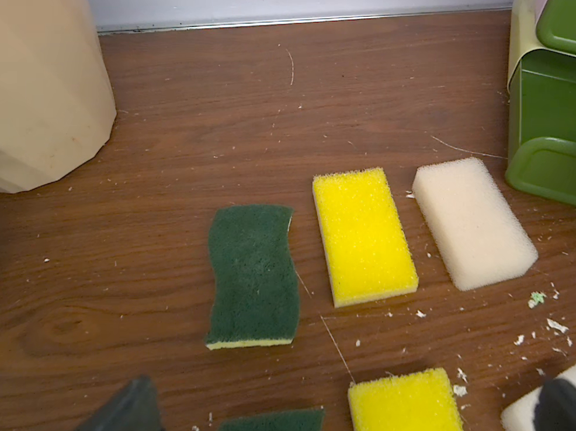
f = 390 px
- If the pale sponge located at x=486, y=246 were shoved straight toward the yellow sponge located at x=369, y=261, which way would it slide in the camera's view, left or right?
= left
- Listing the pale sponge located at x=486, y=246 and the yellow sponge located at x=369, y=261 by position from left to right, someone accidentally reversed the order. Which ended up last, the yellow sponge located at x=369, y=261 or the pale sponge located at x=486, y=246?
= the yellow sponge
